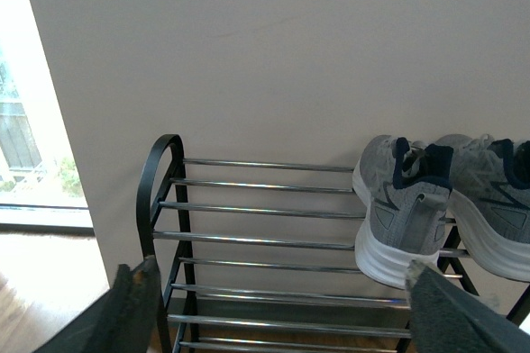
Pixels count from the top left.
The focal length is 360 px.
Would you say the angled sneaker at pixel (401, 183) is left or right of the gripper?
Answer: right
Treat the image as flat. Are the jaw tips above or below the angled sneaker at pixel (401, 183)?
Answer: below
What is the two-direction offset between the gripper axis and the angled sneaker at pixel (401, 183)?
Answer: right 12.7 centimetres, down 8.1 centimetres
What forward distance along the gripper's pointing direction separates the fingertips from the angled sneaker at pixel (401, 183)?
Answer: 20.0 centimetres
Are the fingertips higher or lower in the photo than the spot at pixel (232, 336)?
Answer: higher
